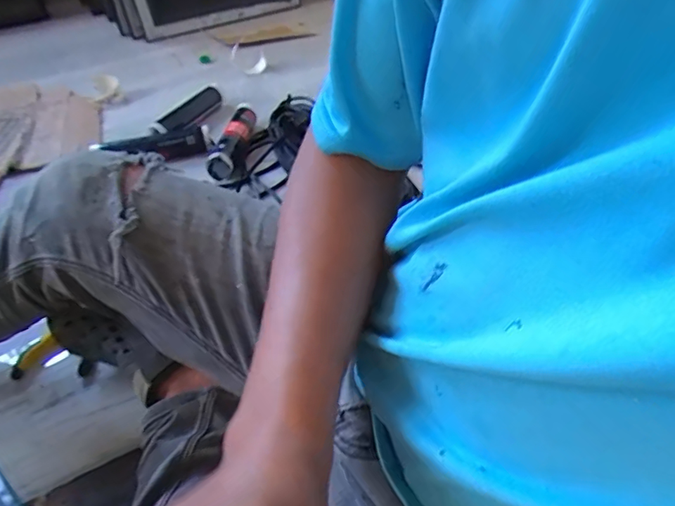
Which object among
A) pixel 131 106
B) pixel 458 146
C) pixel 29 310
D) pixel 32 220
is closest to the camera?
pixel 458 146

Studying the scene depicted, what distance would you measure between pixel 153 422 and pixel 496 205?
15.11 inches

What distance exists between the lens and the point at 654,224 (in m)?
0.156

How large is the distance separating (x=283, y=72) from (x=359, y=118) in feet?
3.594

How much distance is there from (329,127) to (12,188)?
0.832 metres

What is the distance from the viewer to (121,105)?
1154 millimetres

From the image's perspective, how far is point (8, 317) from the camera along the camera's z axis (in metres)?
0.498

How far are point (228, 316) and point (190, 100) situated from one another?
2.571ft

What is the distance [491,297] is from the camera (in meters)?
0.220

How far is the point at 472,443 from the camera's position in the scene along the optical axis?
22.6 centimetres

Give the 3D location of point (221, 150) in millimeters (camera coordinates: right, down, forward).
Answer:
(-203, -181, 875)

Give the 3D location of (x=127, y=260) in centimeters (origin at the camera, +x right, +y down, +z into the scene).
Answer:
(-17.5, 0.6, 41.6)

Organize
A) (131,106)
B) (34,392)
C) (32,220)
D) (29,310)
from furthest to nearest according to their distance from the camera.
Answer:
(131,106) → (34,392) → (29,310) → (32,220)

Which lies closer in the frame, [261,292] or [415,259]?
[415,259]

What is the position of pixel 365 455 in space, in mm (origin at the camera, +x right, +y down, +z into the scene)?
(17, 122, 299)

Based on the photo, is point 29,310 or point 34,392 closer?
point 29,310

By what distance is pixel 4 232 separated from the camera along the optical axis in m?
0.463

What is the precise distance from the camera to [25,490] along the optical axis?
0.484 m

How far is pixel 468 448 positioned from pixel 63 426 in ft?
1.591

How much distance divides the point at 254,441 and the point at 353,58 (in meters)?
0.213

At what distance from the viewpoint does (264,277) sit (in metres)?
0.417

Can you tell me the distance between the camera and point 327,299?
28.6cm

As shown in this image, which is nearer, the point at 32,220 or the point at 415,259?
the point at 415,259
